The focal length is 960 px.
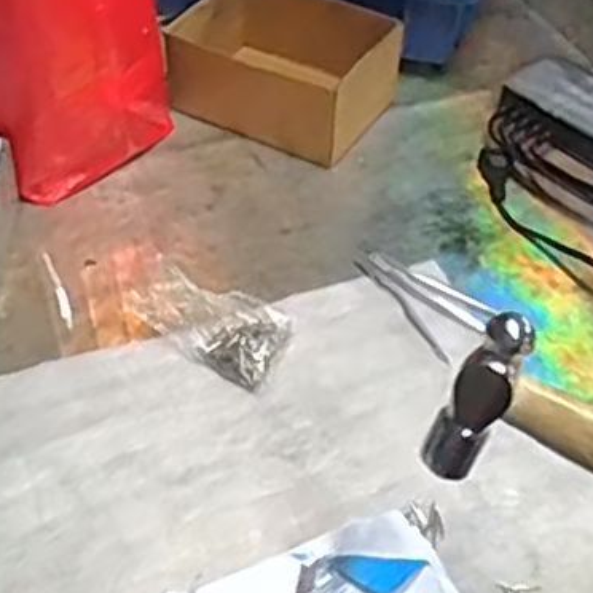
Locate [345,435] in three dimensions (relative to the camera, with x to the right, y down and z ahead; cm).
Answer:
(2.7, 7.8, 54.0)

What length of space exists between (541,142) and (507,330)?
431mm

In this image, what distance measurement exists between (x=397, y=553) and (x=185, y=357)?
19.5cm

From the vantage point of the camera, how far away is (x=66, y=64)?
2.029ft

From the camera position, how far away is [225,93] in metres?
0.707

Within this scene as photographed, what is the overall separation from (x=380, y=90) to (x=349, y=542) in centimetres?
39.6

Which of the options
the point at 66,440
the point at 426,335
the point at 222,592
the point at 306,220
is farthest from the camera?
the point at 306,220

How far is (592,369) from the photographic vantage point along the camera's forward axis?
1.900ft

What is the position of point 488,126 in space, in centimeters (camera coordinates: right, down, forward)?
(14.7, -13.0, 73.0)

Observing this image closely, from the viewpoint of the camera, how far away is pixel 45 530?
495mm

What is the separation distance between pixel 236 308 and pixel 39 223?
16.8cm

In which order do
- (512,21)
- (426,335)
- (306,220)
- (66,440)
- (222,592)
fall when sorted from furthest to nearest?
(512,21) → (306,220) → (426,335) → (66,440) → (222,592)

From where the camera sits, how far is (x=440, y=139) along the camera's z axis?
0.735 meters

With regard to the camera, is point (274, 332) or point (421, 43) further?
point (421, 43)

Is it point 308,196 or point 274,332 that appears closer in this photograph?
point 274,332

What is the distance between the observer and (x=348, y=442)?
537 mm

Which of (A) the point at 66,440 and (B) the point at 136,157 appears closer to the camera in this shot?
(A) the point at 66,440

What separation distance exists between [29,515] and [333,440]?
0.167 m

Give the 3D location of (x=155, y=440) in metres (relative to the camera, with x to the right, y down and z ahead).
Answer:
(-0.078, 0.080, 0.533)

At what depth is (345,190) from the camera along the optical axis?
69.1cm

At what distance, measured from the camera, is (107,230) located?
2.118 ft

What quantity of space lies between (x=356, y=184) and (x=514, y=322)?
0.393 meters

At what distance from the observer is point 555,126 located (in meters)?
0.717
